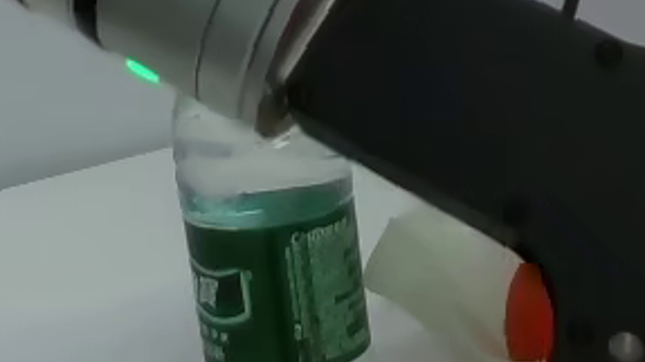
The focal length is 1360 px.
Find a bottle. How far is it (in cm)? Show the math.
Position in the image: (279, 297)
Edge pixels: (192, 279), (359, 258)
Size in pixels = sqrt((359 - 192)^2 + (279 - 258)^2) = 168 px
True size: about 5.7 cm
Depth = focal length * true size / size in pixels = 1360 * 5.7 / 168 = 46.1 cm
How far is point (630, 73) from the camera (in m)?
0.286
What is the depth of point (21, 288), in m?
0.678
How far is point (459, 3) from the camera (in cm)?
29.7
